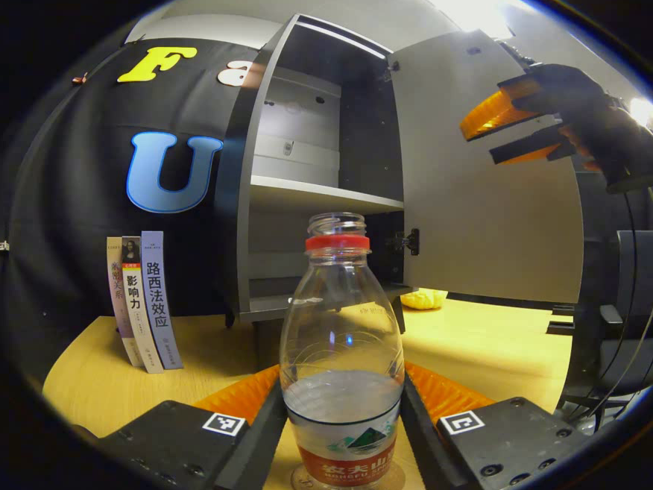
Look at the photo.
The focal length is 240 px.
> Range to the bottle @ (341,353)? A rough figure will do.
Depth: 8 centimetres.
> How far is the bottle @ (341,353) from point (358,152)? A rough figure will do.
Around 69 centimetres.
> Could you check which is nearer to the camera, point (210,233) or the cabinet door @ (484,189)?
Should be the cabinet door @ (484,189).
